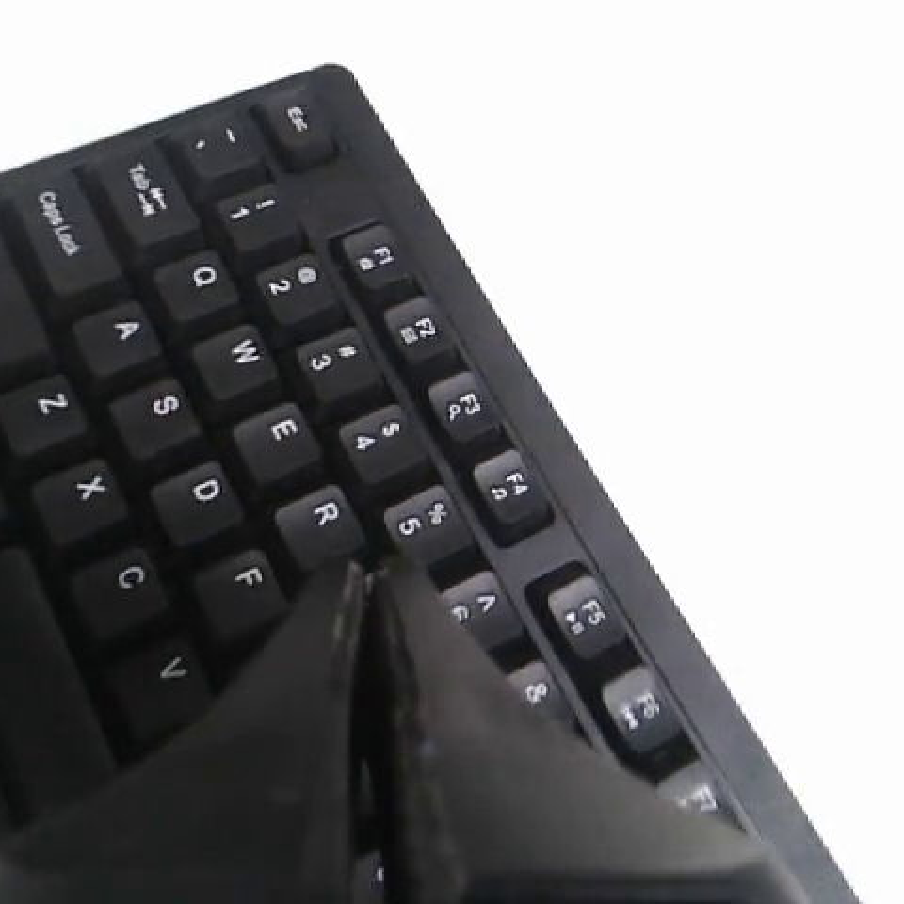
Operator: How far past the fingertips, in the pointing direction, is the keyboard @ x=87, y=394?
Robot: 7.1 centimeters
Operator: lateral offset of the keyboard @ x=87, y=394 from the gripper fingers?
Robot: 5.3 centimeters to the left
